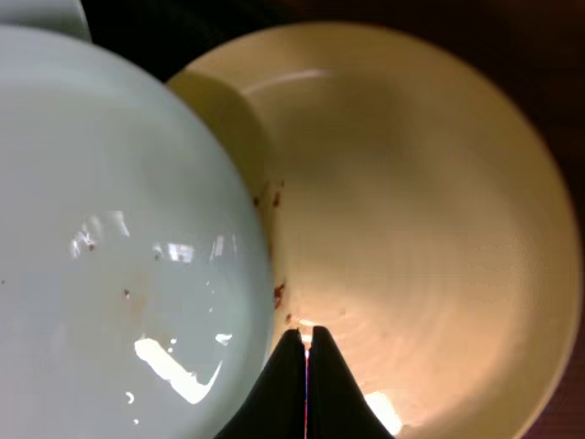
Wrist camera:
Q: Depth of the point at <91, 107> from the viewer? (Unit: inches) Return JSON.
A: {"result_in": 6.4}
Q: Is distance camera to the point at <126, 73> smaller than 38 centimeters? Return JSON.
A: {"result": true}
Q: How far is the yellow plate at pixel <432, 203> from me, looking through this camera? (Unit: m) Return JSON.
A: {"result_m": 0.167}
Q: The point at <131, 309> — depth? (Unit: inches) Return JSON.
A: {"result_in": 6.7}
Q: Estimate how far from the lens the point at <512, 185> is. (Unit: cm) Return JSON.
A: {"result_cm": 16.0}
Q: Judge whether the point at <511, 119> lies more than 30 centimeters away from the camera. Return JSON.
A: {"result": false}
